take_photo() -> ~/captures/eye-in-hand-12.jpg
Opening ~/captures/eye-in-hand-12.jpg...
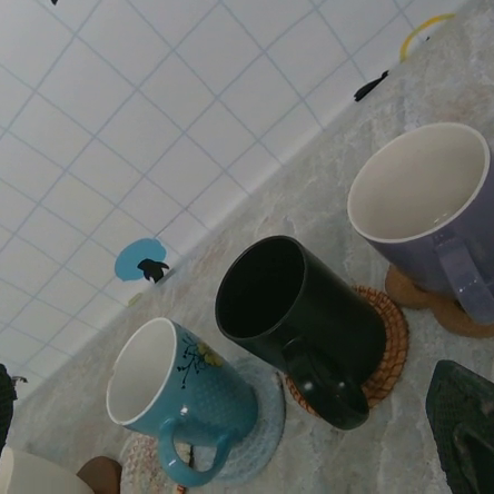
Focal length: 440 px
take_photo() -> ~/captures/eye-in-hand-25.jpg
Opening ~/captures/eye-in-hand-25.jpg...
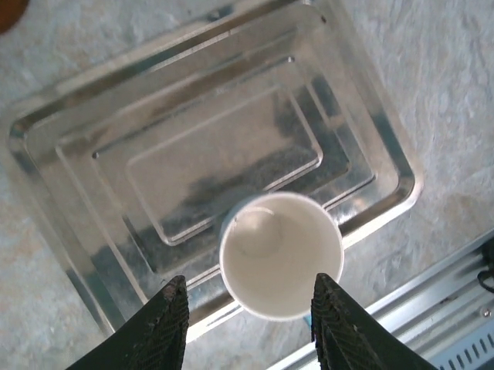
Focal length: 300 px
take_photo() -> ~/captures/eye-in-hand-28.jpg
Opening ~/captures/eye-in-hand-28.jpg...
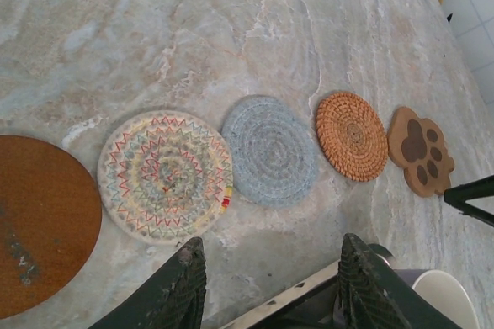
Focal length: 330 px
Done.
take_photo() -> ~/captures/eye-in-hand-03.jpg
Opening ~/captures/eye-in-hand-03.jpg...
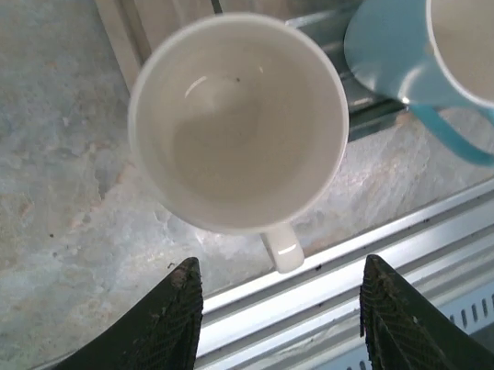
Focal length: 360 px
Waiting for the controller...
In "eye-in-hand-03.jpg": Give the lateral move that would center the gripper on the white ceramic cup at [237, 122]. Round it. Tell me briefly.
3 cm to the left, more or less.
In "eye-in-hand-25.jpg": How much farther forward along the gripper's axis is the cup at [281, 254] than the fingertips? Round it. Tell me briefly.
Around 15 cm forward.
